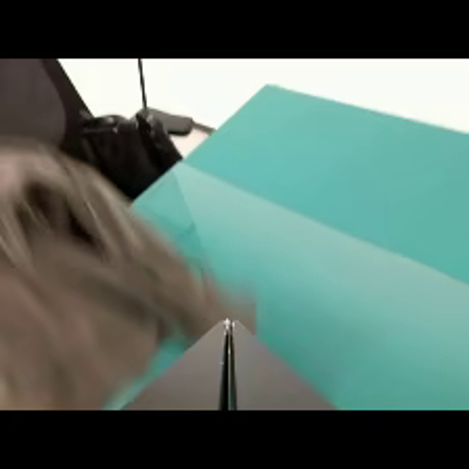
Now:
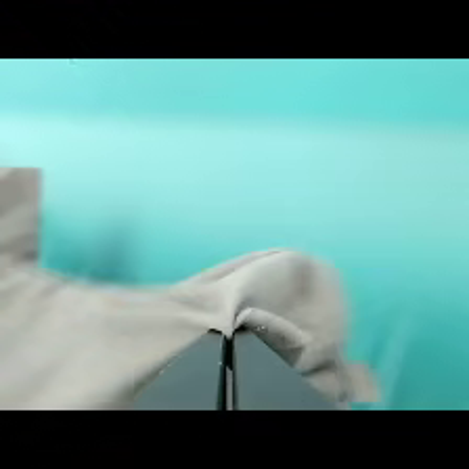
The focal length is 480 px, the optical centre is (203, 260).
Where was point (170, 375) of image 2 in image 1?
on the gripper
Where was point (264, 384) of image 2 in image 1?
on the gripper
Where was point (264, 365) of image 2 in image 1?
on the gripper
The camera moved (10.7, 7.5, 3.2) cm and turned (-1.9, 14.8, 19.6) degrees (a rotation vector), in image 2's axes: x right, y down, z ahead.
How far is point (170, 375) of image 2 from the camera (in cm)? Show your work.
Match in image 1: it moves with the camera, so can't triangulate
Estimated depth ≈ 12.2 cm
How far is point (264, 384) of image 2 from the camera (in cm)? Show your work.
Match in image 1: it moves with the camera, so can't triangulate
Estimated depth ≈ 11.6 cm
